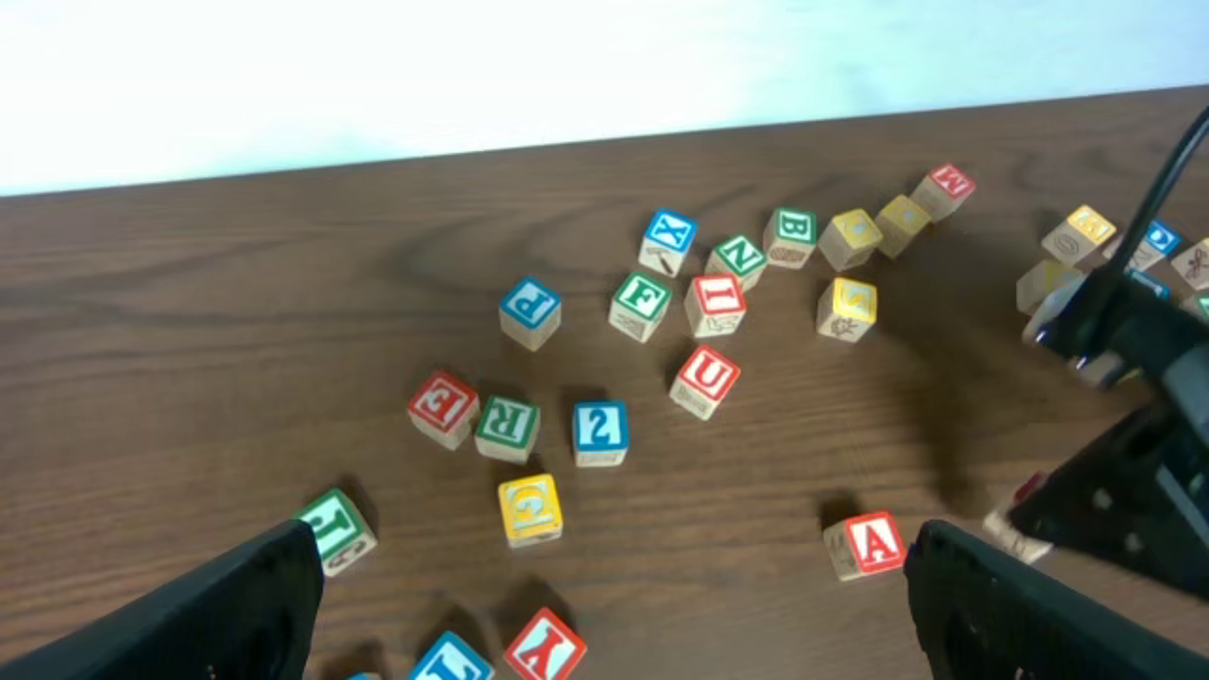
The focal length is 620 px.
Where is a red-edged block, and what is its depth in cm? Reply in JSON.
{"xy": [442, 407], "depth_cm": 35.1}
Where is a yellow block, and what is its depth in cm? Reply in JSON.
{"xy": [854, 299], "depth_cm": 41.5}
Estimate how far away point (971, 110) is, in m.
0.57
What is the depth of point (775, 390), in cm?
41.1
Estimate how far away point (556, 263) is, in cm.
44.2
